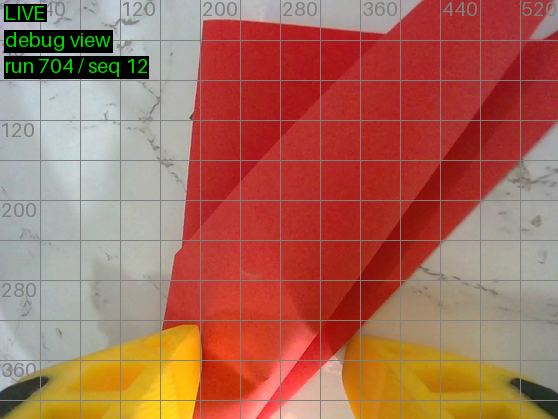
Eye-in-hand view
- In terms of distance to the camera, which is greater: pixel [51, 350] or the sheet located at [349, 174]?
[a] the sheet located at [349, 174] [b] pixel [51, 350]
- b
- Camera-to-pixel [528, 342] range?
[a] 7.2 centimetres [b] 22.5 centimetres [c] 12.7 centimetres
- a
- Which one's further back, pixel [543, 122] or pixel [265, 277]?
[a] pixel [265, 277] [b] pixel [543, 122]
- a
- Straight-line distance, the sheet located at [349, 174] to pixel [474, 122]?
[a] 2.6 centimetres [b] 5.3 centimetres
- a
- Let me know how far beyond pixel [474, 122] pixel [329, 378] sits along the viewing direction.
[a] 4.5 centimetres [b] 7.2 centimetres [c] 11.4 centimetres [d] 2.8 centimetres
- d
